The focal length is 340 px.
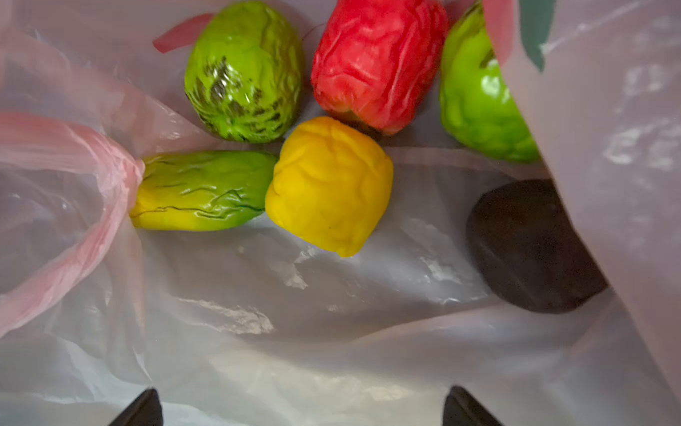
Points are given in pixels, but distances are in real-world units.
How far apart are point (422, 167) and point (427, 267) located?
57 millimetres

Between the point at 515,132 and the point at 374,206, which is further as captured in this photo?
the point at 374,206

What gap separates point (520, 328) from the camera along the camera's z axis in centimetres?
19.9

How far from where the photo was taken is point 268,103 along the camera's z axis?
18.2 centimetres

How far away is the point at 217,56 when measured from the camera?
0.570 feet

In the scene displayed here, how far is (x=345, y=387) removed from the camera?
0.696ft

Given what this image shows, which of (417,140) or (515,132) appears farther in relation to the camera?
(417,140)

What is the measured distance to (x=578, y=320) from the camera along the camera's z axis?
7.70 inches

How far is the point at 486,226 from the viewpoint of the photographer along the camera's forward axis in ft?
0.576

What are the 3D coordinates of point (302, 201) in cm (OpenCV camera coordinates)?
(-2.0, -0.5, 16.7)

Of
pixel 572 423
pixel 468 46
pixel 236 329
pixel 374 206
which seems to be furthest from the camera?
pixel 236 329

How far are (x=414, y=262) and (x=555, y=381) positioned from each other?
92 mm

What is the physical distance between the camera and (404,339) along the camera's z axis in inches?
8.17

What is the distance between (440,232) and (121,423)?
17.9 cm

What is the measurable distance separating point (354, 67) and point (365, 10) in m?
0.025

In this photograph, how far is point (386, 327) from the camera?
8.25 inches

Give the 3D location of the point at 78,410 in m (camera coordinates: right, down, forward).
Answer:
(-0.212, 0.149, 0.245)

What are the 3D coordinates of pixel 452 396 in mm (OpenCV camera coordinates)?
(29, 46, 94)

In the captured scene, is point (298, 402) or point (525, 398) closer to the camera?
point (525, 398)

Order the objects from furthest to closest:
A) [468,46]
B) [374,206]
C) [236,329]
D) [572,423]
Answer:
1. [236,329]
2. [572,423]
3. [374,206]
4. [468,46]

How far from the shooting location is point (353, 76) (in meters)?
0.164

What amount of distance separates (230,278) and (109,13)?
238 millimetres

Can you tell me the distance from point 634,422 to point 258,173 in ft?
0.765
